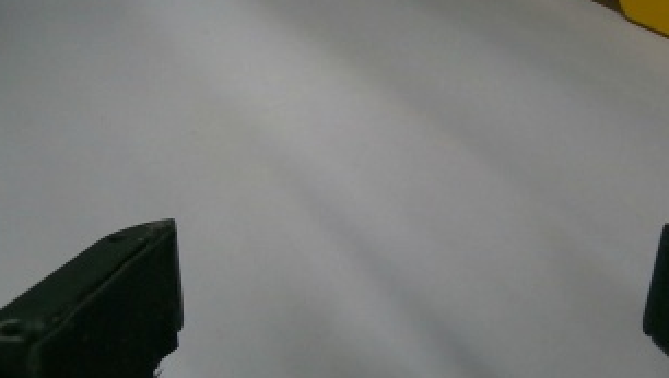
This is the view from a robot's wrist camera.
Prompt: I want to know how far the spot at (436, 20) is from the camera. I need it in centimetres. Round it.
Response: That's 23 cm.

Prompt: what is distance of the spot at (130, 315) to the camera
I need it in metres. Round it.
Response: The camera is 0.08 m from the spot at (130, 315).

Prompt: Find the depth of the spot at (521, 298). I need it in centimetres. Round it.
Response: Close to 14 cm.

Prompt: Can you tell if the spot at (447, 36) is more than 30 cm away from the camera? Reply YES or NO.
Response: NO

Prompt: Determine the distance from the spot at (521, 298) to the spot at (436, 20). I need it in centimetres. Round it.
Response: Looks like 15 cm.

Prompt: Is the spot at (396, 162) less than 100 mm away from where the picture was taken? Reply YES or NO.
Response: NO

